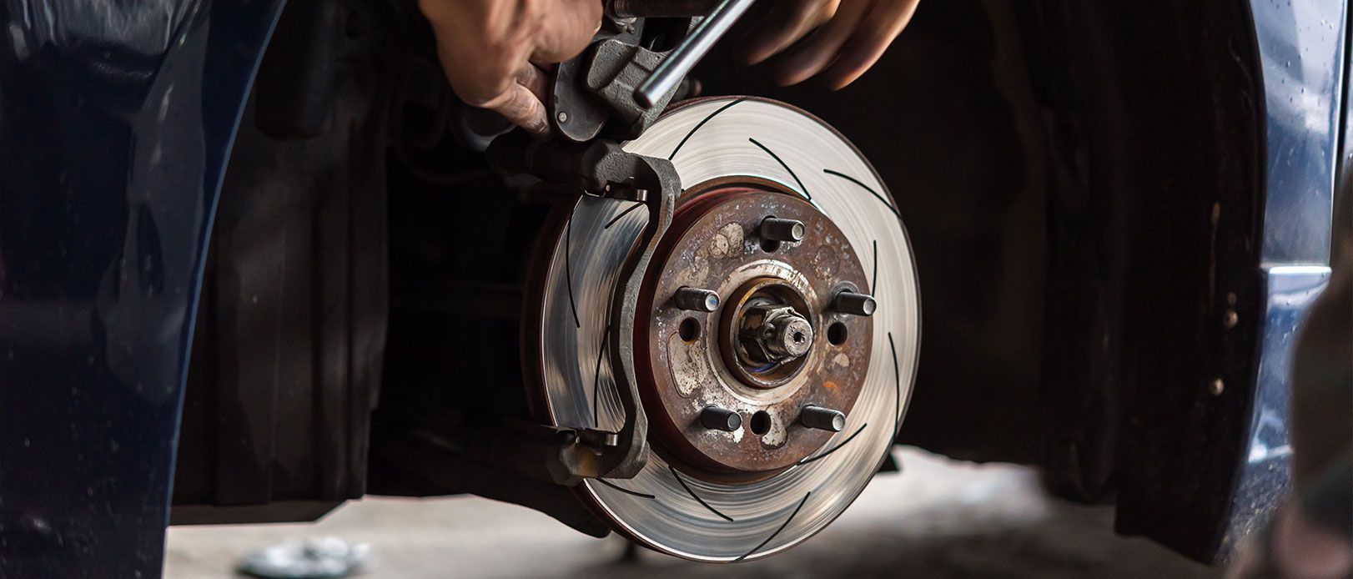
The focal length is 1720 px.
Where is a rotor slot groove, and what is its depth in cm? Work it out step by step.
Position in the image: (866, 188)
Edge pixels: (822, 169), (902, 213)
Apparent span = sqrt((902 - 822)**2 + (213 - 169)**2) = 91 px
Physical span ~ 5.8 cm
Distance = focal length * physical span / apparent span = 1720 * 5.8 / 91 = 109.6 cm
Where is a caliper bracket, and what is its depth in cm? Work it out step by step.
Position in the image: (611, 184)
Edge pixels: (575, 482), (602, 141)
Apparent span = sqrt((602 - 575)**2 + (482 - 141)**2) = 342 px
Physical span ~ 19.1 cm
Distance = focal length * physical span / apparent span = 1720 * 19.1 / 342 = 96.1 cm
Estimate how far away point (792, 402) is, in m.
1.041
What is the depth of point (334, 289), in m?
1.048
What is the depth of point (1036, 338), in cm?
128.1
